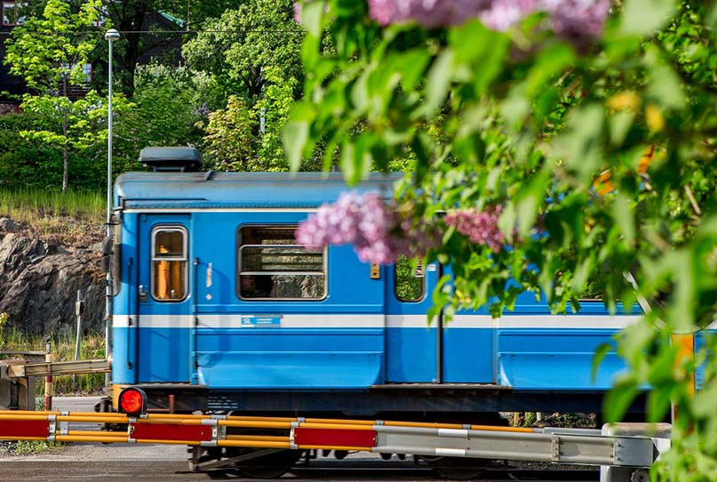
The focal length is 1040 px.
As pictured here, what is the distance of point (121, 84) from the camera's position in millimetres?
41500

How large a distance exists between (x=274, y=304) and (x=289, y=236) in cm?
75

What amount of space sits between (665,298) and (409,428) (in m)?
3.27

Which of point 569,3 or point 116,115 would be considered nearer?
point 569,3

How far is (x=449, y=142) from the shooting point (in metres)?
4.32

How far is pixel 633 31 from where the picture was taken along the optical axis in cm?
218

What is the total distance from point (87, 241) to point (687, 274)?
28412mm

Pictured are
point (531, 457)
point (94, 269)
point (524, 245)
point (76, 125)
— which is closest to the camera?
point (524, 245)

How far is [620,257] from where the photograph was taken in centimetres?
324

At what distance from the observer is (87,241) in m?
29.4

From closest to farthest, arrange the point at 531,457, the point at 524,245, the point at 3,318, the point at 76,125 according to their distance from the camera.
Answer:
the point at 524,245 < the point at 531,457 < the point at 3,318 < the point at 76,125

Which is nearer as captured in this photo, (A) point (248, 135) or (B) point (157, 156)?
(B) point (157, 156)

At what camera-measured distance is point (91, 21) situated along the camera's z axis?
37.2m

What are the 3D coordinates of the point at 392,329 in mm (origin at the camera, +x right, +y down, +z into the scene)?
(363, 950, 11211)

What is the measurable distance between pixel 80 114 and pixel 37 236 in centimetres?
867

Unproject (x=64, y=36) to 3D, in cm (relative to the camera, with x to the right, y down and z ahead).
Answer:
(-1058, -737, 3753)

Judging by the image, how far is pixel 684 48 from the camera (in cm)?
473

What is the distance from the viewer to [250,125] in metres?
31.9

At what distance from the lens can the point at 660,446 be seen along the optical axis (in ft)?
28.2

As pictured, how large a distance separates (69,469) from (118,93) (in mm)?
24744

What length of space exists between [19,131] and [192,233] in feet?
88.9

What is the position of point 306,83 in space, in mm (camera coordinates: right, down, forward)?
(-169, -517, 3422)

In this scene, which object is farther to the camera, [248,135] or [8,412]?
[248,135]
